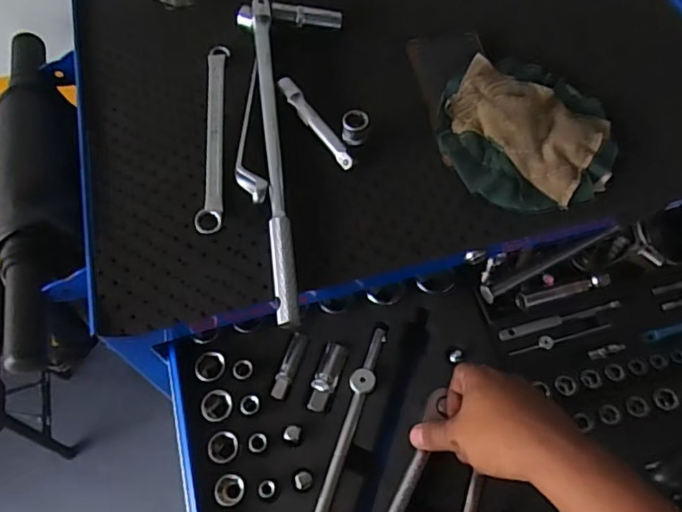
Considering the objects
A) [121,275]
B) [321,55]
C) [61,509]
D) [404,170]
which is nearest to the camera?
[121,275]

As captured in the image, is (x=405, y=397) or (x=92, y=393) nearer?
(x=405, y=397)

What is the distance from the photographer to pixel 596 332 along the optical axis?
1.743 feet

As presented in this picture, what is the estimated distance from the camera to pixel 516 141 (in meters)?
0.50

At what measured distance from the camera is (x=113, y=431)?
4.114 feet

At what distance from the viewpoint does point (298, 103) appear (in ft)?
1.77

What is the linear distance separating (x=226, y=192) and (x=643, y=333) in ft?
1.35

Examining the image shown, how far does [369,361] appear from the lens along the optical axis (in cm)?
51.6

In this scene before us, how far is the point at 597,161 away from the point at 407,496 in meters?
0.34

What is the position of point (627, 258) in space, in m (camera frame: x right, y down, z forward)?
(0.291, 0.002, 0.564)

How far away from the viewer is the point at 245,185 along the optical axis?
50.8cm

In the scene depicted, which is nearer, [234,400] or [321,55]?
[234,400]

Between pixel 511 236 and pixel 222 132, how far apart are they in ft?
0.94

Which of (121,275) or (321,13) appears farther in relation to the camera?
(321,13)

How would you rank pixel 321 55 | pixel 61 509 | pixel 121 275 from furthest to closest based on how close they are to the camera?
pixel 61 509 > pixel 321 55 > pixel 121 275

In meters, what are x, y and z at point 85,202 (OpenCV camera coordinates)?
(-0.236, -0.049, 0.506)

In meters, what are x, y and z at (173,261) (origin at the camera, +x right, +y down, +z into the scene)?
(-0.146, 0.004, 0.478)

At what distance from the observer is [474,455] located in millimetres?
393

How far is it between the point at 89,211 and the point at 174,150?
3.92 inches

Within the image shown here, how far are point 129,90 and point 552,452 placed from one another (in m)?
0.52

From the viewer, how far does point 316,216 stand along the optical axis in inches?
19.61

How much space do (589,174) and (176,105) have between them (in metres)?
0.41

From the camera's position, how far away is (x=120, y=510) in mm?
1225
